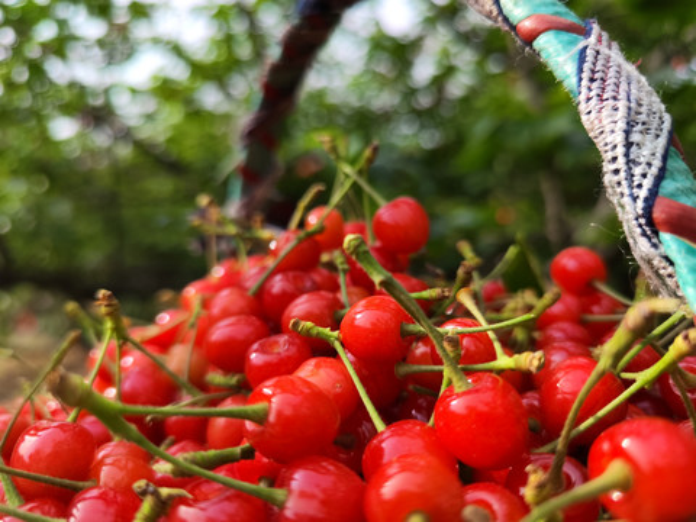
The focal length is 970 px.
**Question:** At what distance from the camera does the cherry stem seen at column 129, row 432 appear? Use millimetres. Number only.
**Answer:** 174

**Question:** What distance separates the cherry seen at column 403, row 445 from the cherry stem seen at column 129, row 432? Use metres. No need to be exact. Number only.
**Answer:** 0.05

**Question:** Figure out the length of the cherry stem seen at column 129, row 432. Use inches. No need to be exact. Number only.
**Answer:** 2

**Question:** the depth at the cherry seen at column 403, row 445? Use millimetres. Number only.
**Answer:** 189

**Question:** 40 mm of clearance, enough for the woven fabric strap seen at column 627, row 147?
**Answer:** yes

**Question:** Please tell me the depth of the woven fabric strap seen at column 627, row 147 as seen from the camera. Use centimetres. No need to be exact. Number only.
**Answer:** 20

